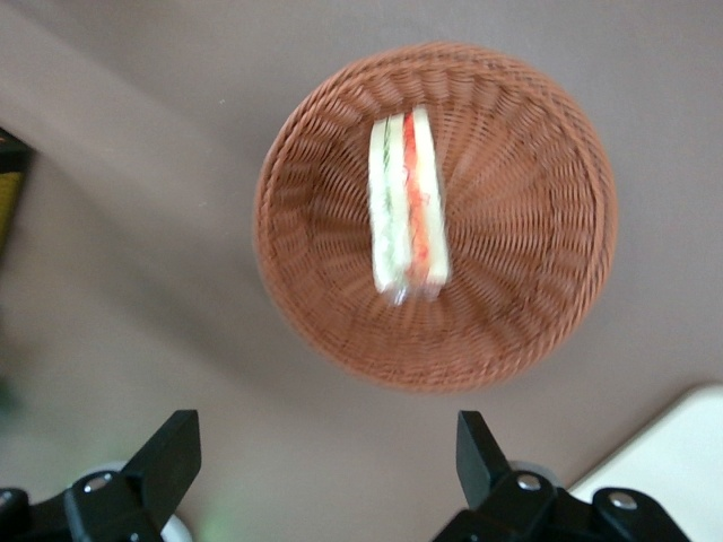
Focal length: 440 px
What's the camera's distance to the sandwich at (407,203)? No need to be exact.

316 millimetres.

Can I get the width of the sandwich at (407,203)? No need to be exact.

54 millimetres.

